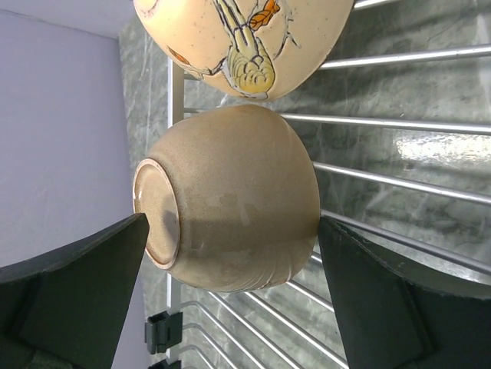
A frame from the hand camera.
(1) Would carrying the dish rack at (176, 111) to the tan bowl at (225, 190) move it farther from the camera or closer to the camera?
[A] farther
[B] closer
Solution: [B] closer
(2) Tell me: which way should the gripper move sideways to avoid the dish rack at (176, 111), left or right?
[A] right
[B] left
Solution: [A] right
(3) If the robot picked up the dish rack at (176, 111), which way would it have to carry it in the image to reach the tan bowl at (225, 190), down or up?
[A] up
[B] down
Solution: [B] down
